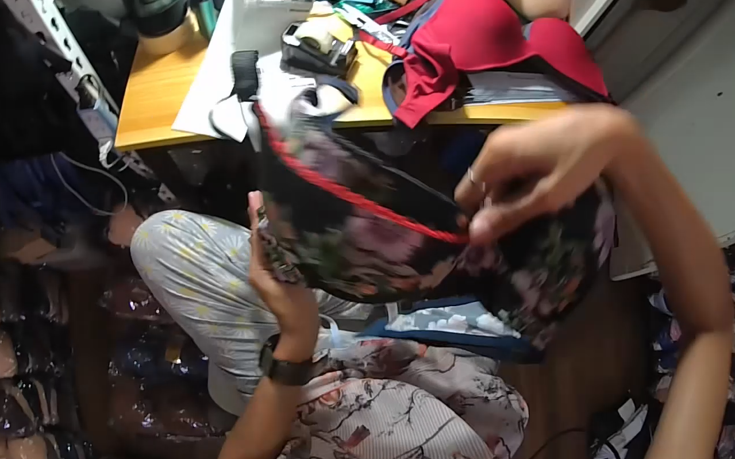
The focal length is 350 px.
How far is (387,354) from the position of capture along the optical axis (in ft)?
1.583

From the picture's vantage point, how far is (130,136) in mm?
370

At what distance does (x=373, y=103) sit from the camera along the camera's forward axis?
43.8 centimetres

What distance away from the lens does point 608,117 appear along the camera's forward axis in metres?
0.162

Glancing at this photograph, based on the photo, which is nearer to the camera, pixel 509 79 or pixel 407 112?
pixel 407 112

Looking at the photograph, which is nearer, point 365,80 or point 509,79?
point 365,80

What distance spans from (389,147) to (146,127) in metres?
0.321

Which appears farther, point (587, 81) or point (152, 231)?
point (587, 81)

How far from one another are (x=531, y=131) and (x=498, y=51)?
34.4 centimetres

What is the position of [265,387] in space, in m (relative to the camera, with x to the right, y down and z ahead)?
(-0.095, 0.155, 0.307)

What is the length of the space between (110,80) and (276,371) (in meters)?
0.517

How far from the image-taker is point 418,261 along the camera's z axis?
0.175m

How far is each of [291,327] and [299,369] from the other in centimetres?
4.3

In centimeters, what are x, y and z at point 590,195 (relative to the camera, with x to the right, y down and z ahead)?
(14.6, -2.0, 19.6)

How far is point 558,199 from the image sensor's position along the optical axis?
185mm

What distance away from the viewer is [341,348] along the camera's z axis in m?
0.458

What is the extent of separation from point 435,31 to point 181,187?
1.616 feet

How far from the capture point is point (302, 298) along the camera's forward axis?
1.029 ft

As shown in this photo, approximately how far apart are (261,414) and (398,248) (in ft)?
0.819

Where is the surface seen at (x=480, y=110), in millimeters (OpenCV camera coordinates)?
(163, -166, 463)

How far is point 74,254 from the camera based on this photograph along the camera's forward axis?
69.1cm
